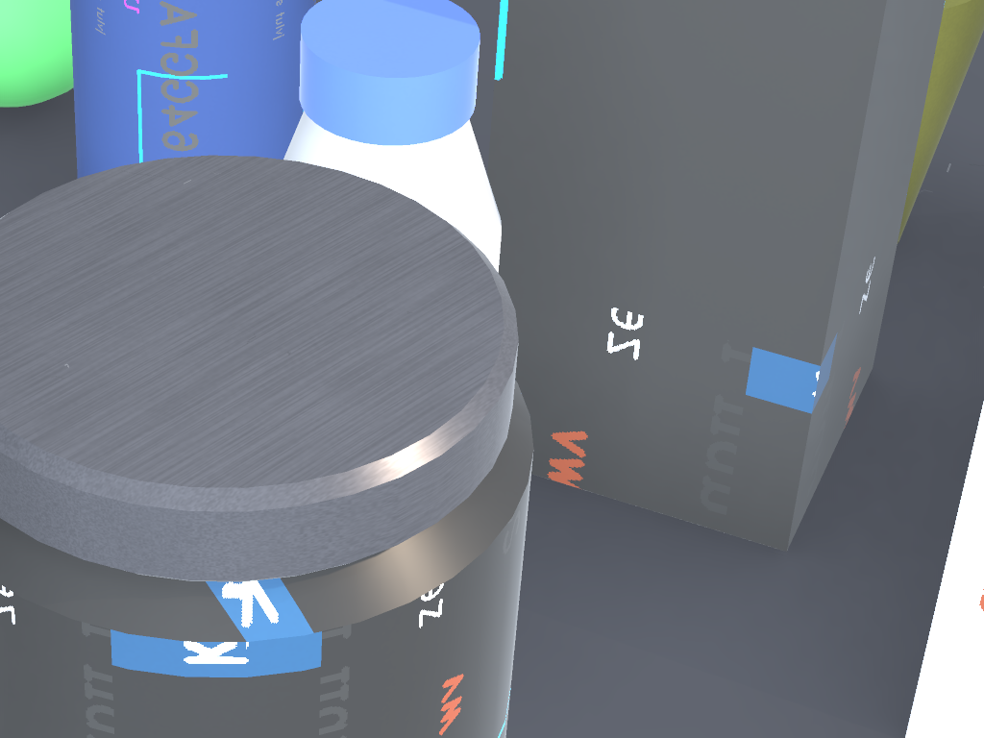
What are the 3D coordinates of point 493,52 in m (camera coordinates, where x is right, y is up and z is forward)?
(0.000, 0.083, 0.665)

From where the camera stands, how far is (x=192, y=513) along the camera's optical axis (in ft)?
0.976

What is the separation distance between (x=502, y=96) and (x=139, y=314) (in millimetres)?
166

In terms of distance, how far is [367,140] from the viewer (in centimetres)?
41.7

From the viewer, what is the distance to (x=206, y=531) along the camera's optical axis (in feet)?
0.982

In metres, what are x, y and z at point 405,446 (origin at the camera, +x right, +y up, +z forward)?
(-0.011, -0.009, 0.306)

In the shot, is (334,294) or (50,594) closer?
(50,594)

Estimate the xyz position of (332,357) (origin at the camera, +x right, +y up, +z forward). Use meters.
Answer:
(-0.020, 0.001, 0.319)

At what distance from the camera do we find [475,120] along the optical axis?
637mm

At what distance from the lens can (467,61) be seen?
0.416m

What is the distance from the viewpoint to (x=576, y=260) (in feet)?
1.614

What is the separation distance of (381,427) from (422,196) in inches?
4.75

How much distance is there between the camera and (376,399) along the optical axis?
313mm

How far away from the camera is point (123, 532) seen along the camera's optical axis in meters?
0.301

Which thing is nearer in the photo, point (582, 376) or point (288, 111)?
point (582, 376)

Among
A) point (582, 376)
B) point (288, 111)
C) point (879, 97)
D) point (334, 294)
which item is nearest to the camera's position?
point (334, 294)

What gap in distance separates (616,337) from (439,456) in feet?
0.636

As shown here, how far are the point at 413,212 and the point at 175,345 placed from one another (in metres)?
0.044

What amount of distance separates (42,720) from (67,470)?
4.0cm

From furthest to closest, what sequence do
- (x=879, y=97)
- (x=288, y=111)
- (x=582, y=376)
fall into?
(x=288, y=111) → (x=582, y=376) → (x=879, y=97)

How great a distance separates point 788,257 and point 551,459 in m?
0.077

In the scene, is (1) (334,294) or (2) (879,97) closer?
(1) (334,294)

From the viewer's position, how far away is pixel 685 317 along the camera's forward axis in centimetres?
49.0
